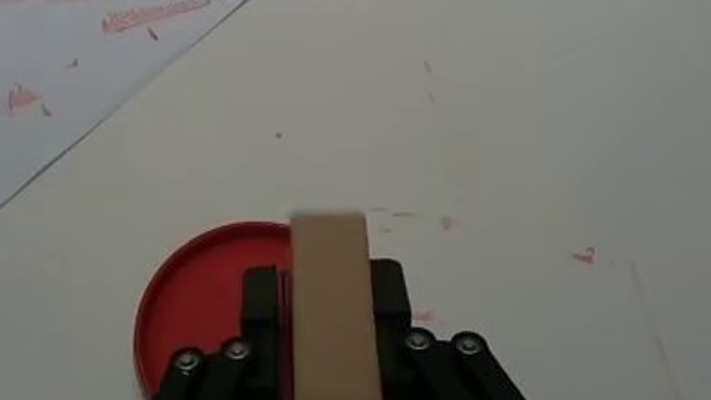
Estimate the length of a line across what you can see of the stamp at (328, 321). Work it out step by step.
Real size ≈ 1.6 cm
Endpoints: (293, 322), (373, 321)
Size in the image = √((373 - 293)² + (322 - 321)²) = 80 px
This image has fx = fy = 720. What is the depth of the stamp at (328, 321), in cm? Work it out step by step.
Depth = focal length · real size / size in the image = 720 · 1.6 / 80 = 14.4 cm
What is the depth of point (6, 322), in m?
0.192
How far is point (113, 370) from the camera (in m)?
0.186
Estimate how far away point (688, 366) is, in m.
0.198
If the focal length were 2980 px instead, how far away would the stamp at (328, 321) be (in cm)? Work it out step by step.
Depth = focal length · real size / size in the image = 2980 · 1.6 / 80 = 59.6 cm
